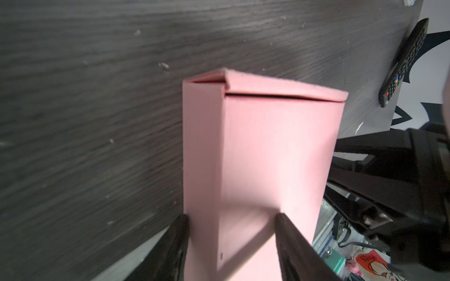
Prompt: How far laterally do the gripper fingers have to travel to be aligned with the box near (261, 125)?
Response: 14 mm right.

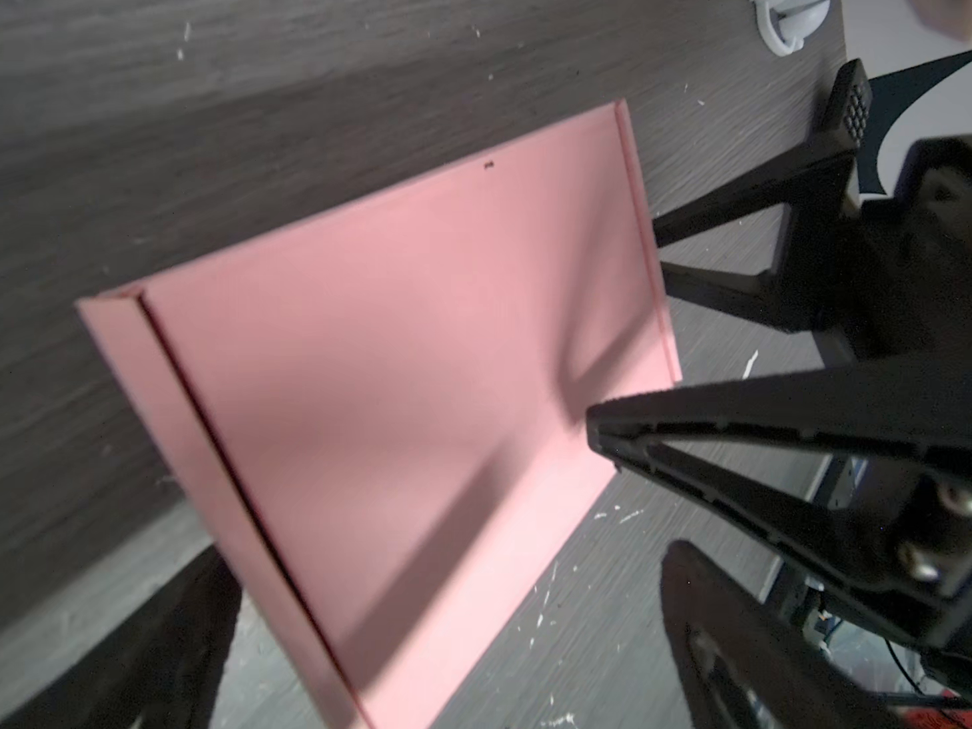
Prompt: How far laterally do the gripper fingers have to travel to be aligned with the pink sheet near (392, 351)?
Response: 10 mm left.

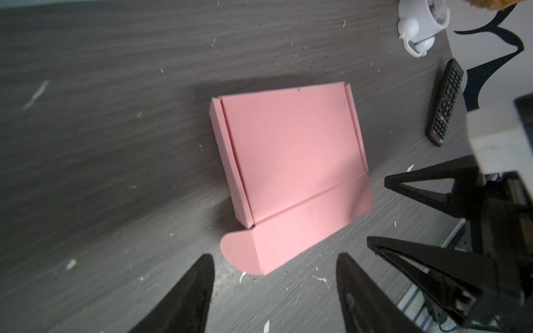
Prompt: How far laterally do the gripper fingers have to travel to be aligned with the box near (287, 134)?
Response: 15 mm right.

